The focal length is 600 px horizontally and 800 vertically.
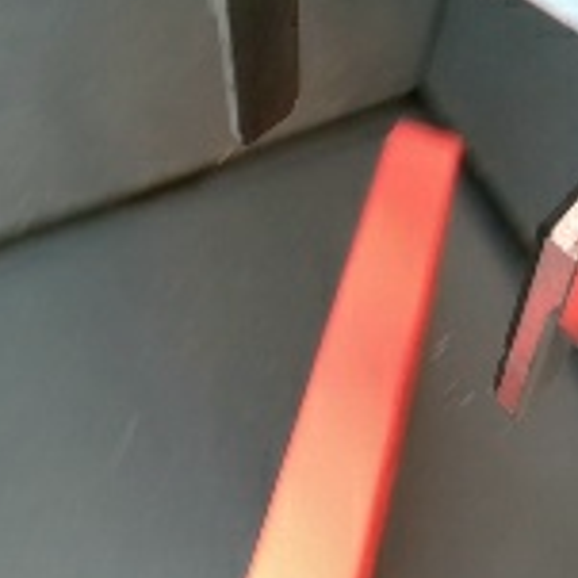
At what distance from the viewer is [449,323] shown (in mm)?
244

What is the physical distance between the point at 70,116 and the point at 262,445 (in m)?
0.139

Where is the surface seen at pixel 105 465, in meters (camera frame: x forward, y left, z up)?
(0.217, 0.065, -0.048)

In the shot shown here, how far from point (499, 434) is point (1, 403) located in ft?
0.614

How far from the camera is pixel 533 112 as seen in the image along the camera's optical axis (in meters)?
0.263

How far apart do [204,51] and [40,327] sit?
0.116 m

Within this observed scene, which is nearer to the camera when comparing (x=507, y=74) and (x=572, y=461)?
(x=572, y=461)

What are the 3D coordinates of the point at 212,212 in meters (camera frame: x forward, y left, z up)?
(0.282, 0.034, 0.026)

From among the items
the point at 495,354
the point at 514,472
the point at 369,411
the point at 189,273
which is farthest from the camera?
the point at 189,273

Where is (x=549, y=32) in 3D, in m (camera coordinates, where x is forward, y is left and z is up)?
(0.266, -0.117, 0.087)

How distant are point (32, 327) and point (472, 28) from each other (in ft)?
0.744

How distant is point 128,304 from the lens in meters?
0.256

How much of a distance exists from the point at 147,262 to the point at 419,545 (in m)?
0.147

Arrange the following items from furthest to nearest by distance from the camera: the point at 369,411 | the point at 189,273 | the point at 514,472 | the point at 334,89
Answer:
the point at 334,89 > the point at 189,273 > the point at 514,472 > the point at 369,411

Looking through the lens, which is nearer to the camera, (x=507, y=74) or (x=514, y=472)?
(x=514, y=472)

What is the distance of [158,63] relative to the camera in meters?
0.278

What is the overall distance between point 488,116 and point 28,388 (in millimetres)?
217

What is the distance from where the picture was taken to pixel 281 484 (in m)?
0.141

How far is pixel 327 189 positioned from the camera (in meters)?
0.288

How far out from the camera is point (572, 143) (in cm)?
24.7

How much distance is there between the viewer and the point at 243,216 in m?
0.280

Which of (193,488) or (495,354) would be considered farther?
(495,354)

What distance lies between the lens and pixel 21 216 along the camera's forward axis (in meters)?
0.269
